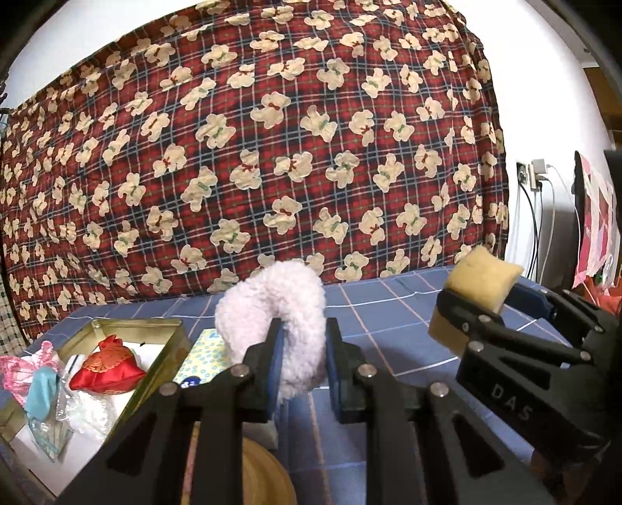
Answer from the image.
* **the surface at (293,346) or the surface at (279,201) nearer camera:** the surface at (293,346)
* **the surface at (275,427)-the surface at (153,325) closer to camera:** the surface at (275,427)
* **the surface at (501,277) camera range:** 11.3 cm
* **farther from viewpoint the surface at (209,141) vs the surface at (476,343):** the surface at (209,141)
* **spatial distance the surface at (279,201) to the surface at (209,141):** 17.8 cm
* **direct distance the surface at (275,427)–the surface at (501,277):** 19.9 cm
